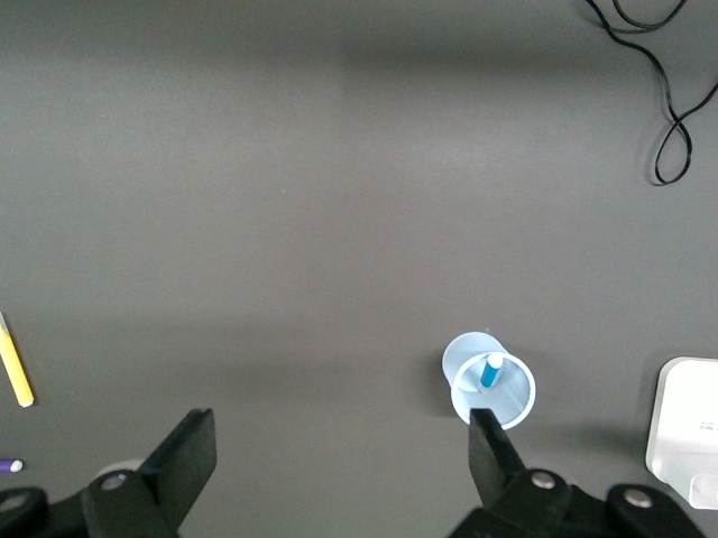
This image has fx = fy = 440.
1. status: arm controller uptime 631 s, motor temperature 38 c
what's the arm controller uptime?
the arm controller uptime is 631 s.
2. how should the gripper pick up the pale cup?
grip it gently by the sides and keep it steady so what's inside doesn't fall out.
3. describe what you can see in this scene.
a plain grey surface holds a pale cup with a blue and white object inside, and a white plastic item sits at the right edge. a black cable loops in the top right corner, while a yellow item and a purple and white one poke in from the left. the dark gripper fingers show along the bottom.
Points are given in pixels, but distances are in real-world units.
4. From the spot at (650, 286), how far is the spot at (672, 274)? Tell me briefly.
approx 0.030 m
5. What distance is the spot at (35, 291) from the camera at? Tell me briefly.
Somewhere near 0.562 m.
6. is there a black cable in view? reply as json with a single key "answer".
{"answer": "yes"}
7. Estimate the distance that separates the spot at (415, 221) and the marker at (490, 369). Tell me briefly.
Best guess: 0.194 m.
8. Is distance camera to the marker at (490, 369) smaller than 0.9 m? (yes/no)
Yes.
